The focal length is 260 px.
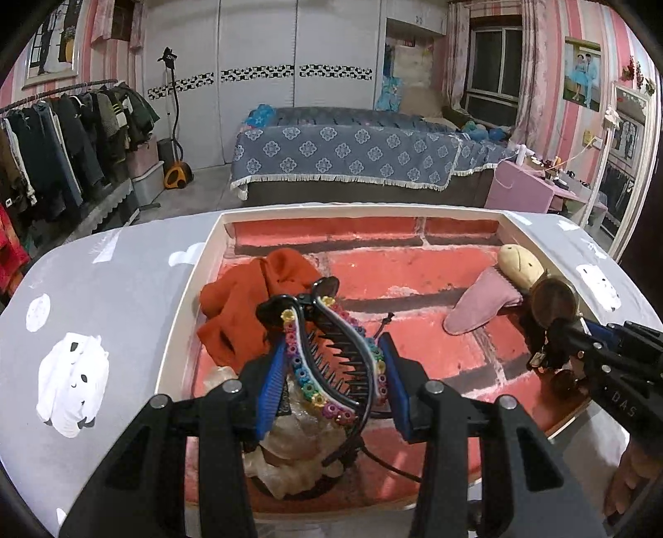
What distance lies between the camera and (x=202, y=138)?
258.7cm

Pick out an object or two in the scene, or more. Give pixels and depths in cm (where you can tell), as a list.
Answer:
- crumpled clear plastic wrap (289, 446)
- orange scrunchie (248, 306): 12.1 cm
- pink pouch (480, 306): 17.4 cm
- black cord (389, 463)
- tray (182, 306): 14.2 cm

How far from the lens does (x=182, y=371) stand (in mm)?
125

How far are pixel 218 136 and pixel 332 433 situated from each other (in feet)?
11.183

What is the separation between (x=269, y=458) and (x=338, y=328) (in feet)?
0.217

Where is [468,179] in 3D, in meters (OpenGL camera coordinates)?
(0.919, 0.618, -1.459)

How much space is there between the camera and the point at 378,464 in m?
0.103

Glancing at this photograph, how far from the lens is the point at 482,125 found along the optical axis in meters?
2.232

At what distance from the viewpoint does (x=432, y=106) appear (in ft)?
9.271

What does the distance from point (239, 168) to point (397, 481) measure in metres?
1.297

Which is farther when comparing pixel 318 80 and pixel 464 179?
pixel 318 80

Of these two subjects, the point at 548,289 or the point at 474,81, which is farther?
the point at 474,81

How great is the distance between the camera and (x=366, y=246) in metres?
0.252

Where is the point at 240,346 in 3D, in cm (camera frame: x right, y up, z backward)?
(-4.3, -3.5, -11.2)

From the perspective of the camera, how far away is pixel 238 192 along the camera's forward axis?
1187 millimetres

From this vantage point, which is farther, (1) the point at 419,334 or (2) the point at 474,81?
(2) the point at 474,81

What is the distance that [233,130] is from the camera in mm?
2651

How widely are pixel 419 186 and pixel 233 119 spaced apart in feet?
8.139
